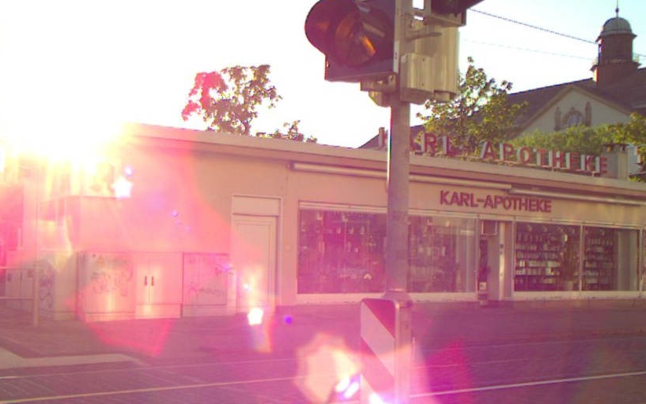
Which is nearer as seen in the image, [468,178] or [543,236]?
[468,178]

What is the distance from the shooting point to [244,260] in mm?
18312

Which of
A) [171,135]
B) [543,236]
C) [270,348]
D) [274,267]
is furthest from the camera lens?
[543,236]

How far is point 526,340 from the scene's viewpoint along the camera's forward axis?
48.1 ft

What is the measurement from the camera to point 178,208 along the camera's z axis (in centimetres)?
1701

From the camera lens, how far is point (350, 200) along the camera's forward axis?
20.3m

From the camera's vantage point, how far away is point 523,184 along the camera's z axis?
968 inches

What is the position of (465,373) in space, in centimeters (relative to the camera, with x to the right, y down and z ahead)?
(175, 207, 997)

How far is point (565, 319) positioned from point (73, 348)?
13.2 metres

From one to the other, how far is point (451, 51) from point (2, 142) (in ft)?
24.2

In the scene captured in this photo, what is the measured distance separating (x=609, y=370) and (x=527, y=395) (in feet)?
9.48

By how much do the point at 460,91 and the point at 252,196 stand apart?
20696 mm

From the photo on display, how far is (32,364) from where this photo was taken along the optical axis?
9.11 m

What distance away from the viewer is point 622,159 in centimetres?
3107

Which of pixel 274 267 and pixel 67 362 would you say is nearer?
pixel 67 362

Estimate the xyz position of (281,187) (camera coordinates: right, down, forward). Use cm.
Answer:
(-104, -33, 1887)

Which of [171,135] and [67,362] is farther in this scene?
[171,135]

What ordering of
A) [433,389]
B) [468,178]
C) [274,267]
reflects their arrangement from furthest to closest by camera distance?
1. [468,178]
2. [274,267]
3. [433,389]

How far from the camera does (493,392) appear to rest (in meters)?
8.71

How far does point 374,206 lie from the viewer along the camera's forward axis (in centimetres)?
2088

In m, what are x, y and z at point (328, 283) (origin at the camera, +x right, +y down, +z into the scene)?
(0.09, 2.14, 21.36)

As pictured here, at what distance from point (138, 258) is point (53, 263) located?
1768 mm

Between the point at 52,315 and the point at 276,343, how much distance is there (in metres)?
5.52
